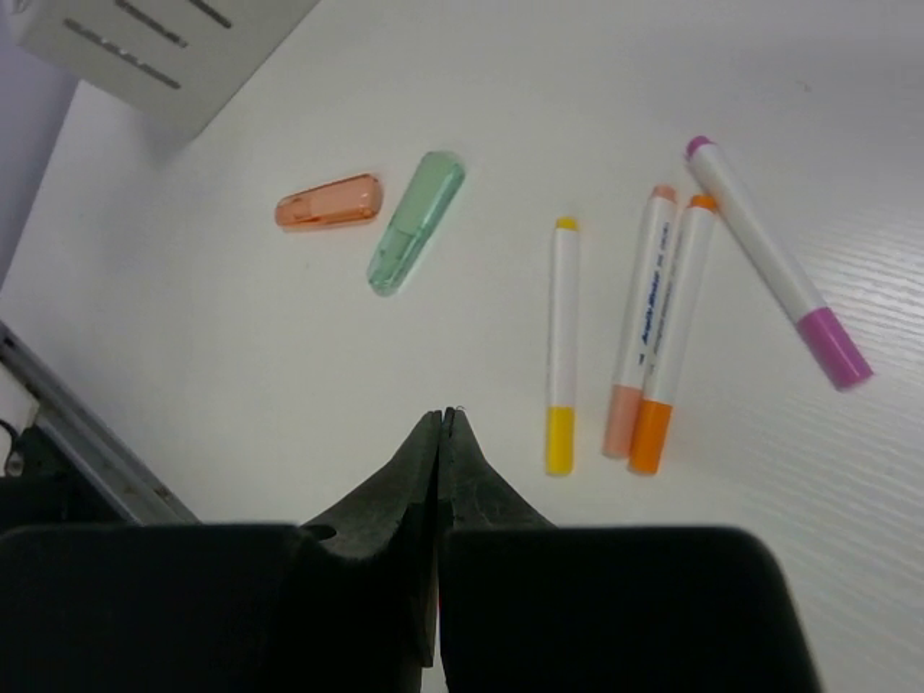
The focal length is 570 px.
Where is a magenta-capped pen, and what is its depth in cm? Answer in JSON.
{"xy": [832, 347], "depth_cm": 20.9}
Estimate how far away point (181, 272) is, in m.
0.445
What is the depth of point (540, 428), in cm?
27.2
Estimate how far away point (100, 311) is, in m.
0.499
